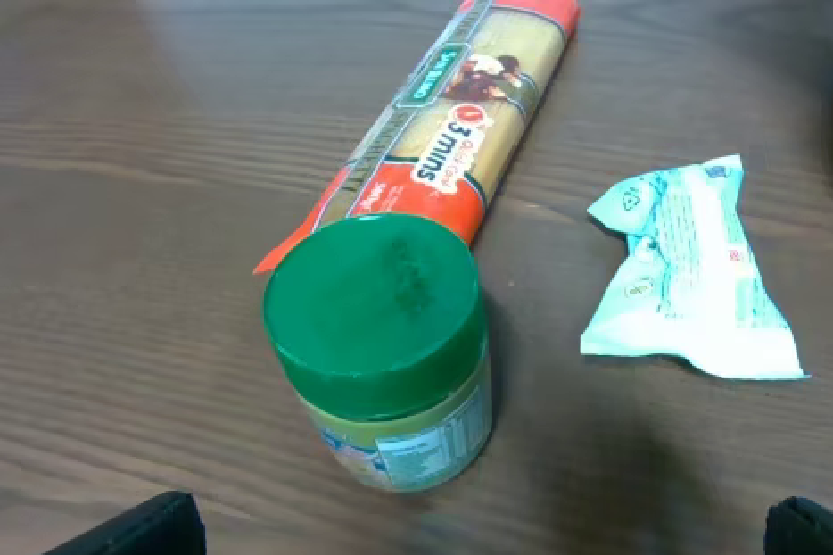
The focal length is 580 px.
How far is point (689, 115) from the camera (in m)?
0.363
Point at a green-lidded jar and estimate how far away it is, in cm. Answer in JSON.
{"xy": [373, 295], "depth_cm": 17.1}
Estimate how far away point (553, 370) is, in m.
0.249
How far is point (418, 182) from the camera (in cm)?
27.6
